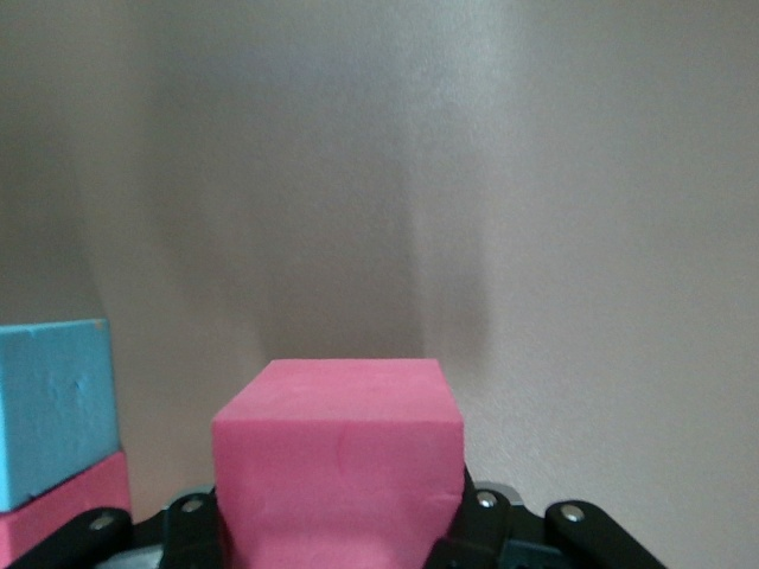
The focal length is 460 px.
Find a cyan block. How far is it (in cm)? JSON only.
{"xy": [59, 426], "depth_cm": 17.6}
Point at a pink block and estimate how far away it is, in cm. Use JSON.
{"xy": [338, 453], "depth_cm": 10.4}
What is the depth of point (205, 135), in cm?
20.7
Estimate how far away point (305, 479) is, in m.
0.104
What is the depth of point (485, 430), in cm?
19.9
